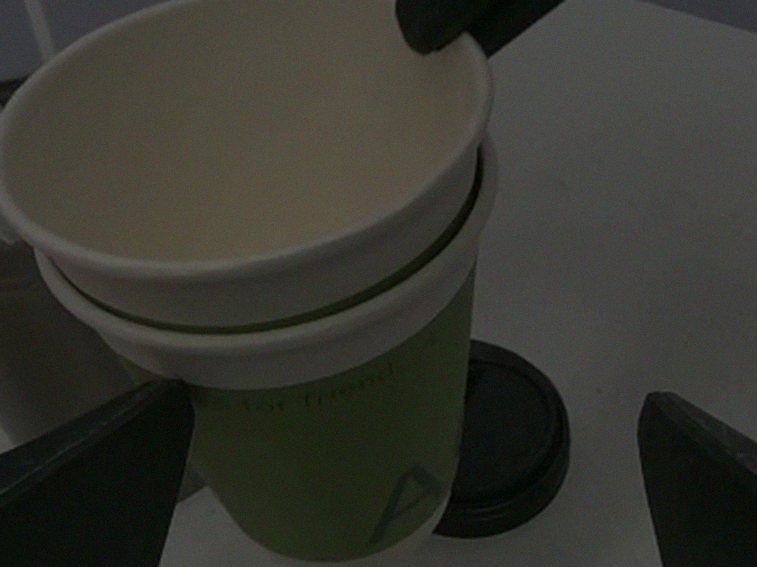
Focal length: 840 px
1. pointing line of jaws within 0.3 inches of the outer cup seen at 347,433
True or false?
false
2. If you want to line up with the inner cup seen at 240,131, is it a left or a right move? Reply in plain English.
The inner cup seen at 240,131 lies to the gripper's left.
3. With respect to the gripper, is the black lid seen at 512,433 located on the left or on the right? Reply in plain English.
To center on the black lid seen at 512,433, the arm must translate right.
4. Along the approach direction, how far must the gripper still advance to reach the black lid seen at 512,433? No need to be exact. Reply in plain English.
Along the gripper's pointing direction, the black lid seen at 512,433 lies ahead of the fingertips by 4 inches.
